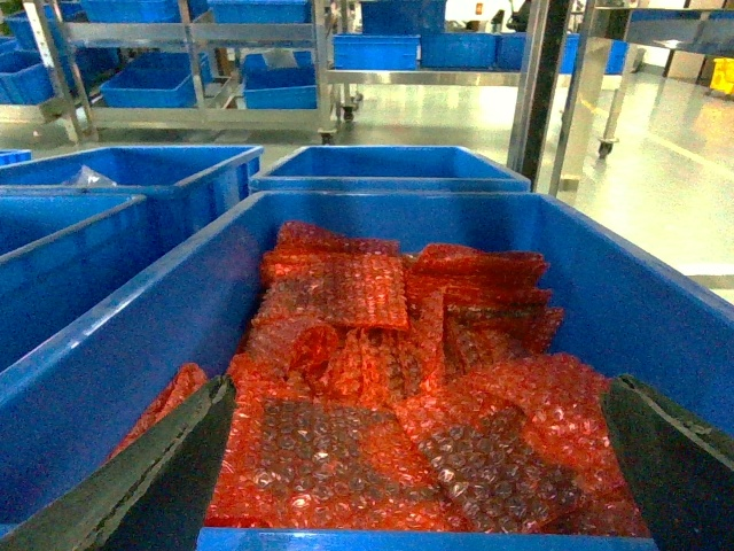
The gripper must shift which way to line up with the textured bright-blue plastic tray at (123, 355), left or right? left
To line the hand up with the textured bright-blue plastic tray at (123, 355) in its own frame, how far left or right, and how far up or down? left by 15cm and down by 9cm
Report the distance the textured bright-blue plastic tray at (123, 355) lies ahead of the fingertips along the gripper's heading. 12cm
